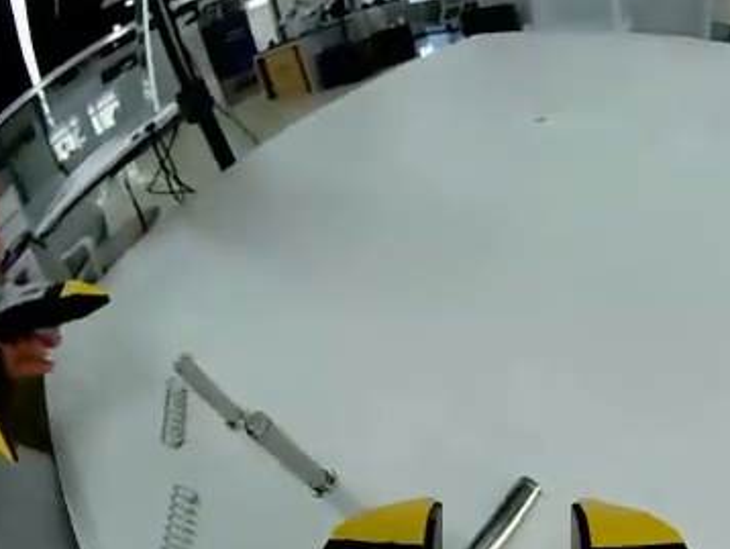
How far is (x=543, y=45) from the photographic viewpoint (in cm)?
77.4

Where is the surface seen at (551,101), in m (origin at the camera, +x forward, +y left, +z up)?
(0.479, -0.219, 0.226)

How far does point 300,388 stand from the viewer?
0.25 m

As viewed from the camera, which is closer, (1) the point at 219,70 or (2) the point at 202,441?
(2) the point at 202,441

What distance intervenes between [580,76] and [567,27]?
515mm

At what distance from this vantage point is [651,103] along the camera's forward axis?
1.328 ft

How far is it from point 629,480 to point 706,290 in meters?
0.13

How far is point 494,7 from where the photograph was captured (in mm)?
3909

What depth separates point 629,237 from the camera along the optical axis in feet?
0.79

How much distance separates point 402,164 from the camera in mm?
449

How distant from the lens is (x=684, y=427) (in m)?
0.14

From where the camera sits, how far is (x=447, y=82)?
68.4 centimetres

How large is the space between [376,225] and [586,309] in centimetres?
19.5

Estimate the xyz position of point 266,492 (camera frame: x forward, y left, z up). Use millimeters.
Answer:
(202, 58, -109)

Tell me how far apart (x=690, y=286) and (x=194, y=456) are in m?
0.32

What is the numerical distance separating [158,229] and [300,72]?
4804 mm

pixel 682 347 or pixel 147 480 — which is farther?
pixel 147 480

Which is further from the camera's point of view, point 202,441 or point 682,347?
point 202,441

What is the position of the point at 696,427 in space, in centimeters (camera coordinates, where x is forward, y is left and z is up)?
(13.5, -13.7, -6.4)

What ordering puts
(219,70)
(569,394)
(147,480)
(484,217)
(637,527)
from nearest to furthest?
(637,527)
(569,394)
(147,480)
(484,217)
(219,70)

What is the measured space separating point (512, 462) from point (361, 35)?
5368 mm

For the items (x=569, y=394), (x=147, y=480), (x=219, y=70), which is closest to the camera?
(x=569, y=394)

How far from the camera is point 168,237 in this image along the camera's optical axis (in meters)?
0.58
